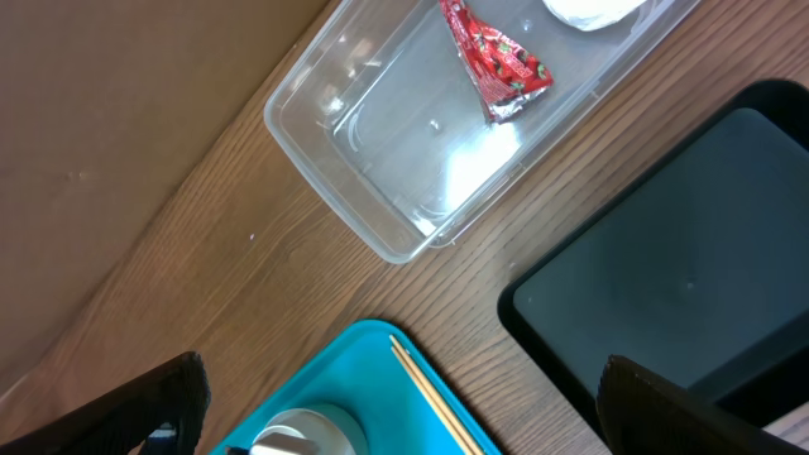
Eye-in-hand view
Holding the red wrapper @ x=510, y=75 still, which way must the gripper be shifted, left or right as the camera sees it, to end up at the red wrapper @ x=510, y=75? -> right
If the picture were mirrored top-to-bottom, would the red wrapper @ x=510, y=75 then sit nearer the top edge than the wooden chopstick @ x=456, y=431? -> no
